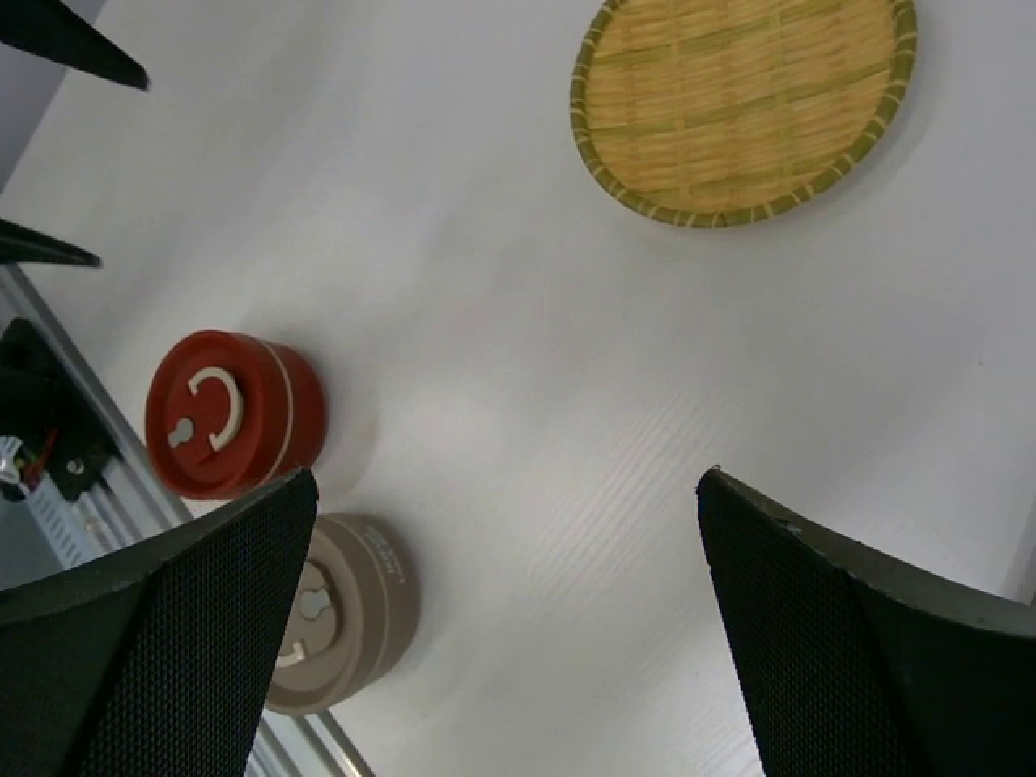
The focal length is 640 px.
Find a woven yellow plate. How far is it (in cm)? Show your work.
Location: (721, 112)
Endpoints: (572, 113), (894, 113)
Span in the image = 894 − 572 = 322 px
True span ≈ 16.8 cm
Depth = focal length × true span ÷ span in the image = 640 × 16.8 ÷ 322 = 33.4 cm
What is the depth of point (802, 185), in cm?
32.2
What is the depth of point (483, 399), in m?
0.407
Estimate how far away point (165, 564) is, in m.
0.087
